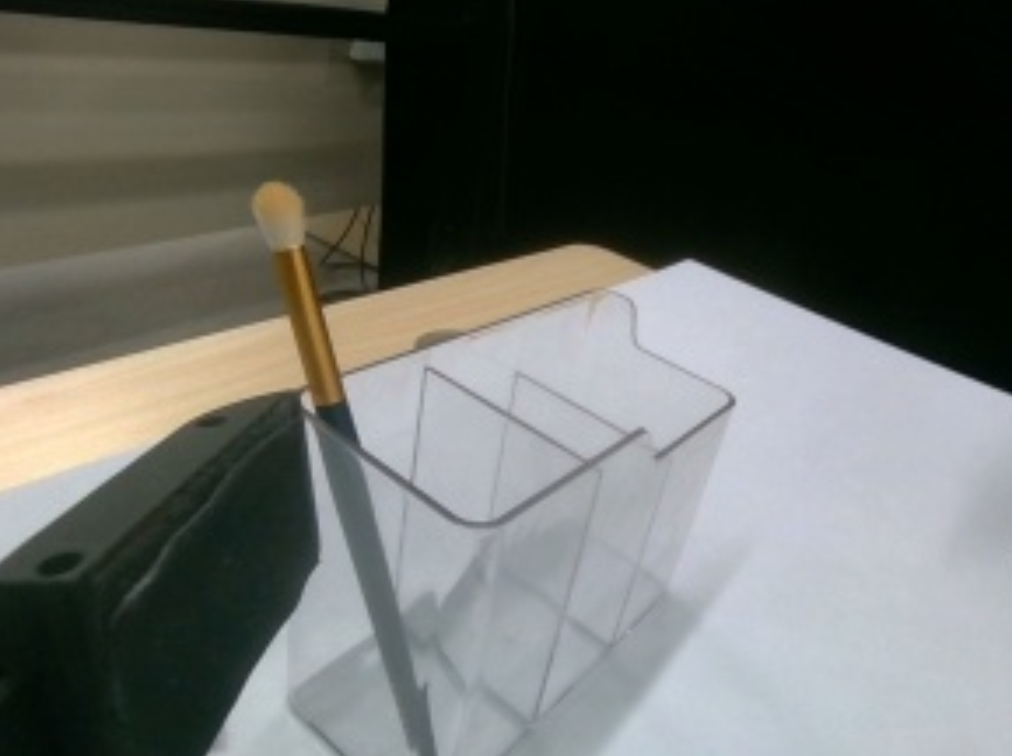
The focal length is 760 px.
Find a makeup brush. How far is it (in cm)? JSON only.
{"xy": [278, 204], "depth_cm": 15.8}
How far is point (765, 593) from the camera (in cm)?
29.6
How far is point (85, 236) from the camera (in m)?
1.317
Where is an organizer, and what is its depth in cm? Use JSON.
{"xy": [527, 467], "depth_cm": 19.1}
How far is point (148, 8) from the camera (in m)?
0.876
